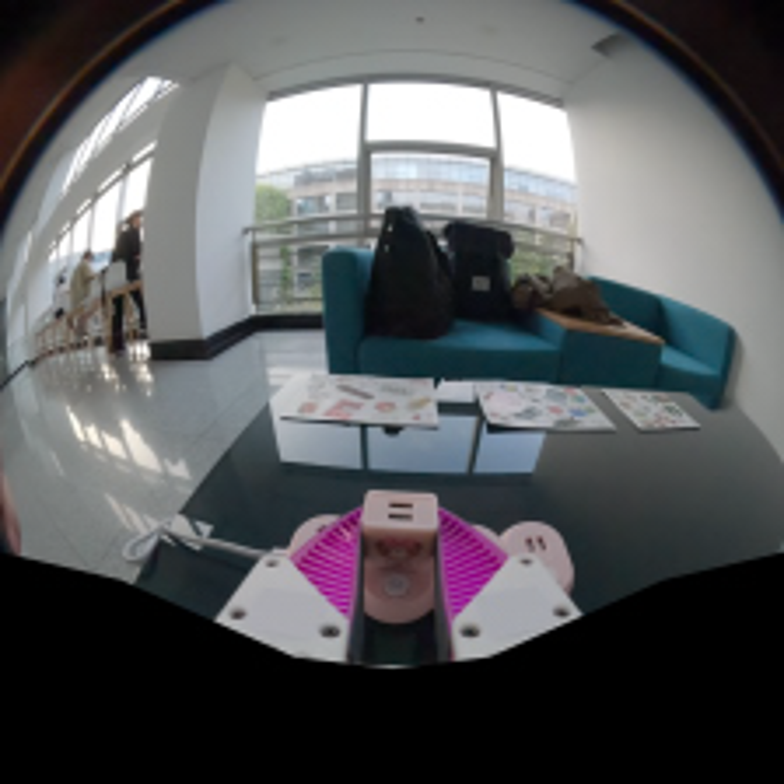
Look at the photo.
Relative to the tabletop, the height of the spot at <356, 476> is 0 mm.
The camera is 202 mm above the tabletop.
